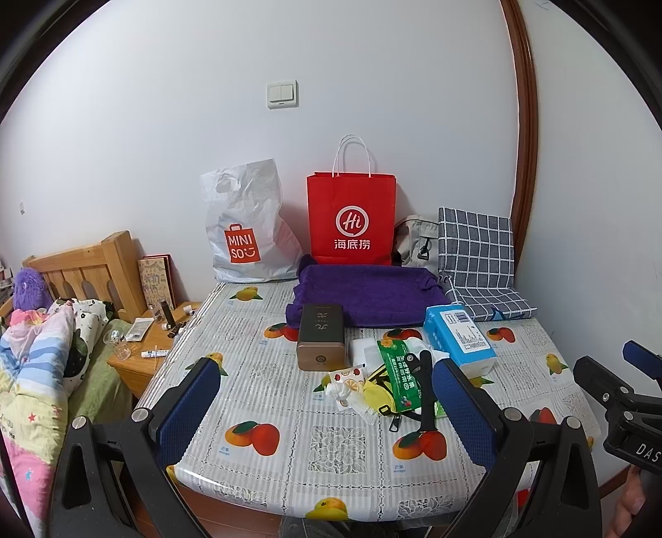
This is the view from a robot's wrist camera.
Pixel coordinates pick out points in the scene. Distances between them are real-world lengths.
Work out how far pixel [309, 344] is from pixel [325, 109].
About 0.630 m, straight-line.
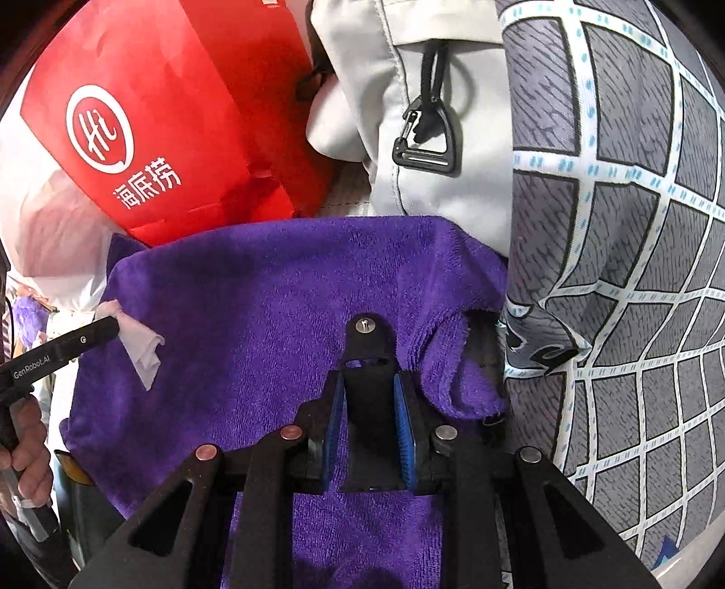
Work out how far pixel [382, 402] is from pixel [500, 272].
About 0.081 m, straight-line.
